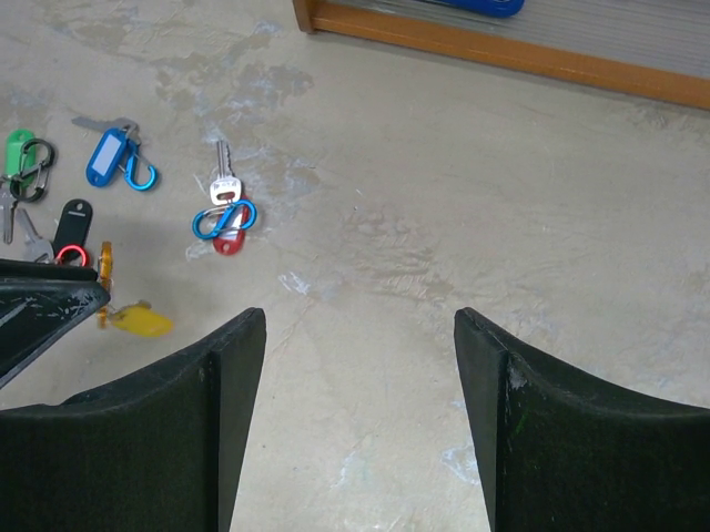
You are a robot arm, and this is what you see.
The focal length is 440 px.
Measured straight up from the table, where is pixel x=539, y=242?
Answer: ~0.0 cm.
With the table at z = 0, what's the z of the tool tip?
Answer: ~17.1 cm.
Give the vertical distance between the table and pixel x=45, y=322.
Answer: ~10.8 cm.
